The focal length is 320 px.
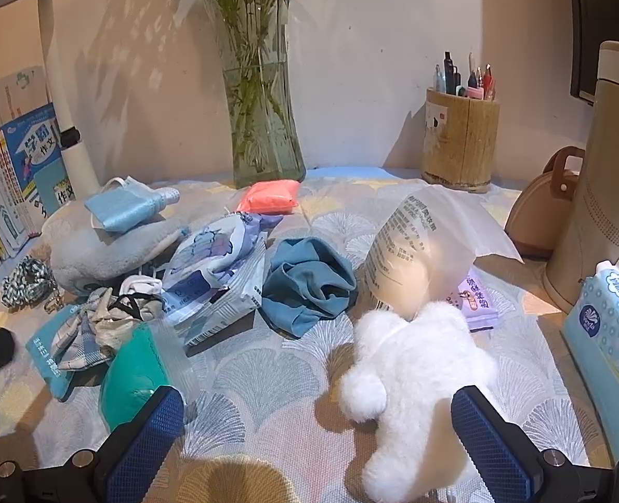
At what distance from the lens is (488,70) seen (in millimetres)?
304

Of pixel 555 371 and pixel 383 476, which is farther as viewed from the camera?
pixel 555 371

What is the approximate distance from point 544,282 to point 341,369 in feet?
0.581

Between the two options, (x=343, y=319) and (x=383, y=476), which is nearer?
(x=383, y=476)

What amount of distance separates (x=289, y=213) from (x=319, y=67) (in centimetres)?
21.7

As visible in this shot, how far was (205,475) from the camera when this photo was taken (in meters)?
0.114

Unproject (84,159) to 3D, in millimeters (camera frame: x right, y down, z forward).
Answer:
(-360, -162, 409)

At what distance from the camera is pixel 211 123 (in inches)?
16.86

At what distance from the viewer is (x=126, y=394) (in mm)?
114

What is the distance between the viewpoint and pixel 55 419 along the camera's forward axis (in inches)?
5.22

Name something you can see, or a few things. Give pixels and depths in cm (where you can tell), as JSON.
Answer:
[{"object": "pen holder", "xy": [459, 141], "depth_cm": 31.6}, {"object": "teal bag", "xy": [131, 381], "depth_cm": 11.6}, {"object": "glass vase", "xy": [262, 120]}, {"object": "plastic bag", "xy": [420, 251], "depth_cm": 15.4}, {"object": "white plush toy", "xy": [415, 385], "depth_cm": 11.1}, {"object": "tan flask", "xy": [617, 161]}]

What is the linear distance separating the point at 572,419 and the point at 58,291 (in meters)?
0.419

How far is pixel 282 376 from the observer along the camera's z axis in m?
0.161

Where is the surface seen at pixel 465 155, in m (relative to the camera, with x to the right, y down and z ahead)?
(0.174, -0.114, 0.322)

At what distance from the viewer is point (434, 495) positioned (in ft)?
0.324

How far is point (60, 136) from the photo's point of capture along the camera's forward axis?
14.74 inches

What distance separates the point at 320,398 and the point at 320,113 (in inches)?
14.48

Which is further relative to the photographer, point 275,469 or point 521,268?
point 521,268
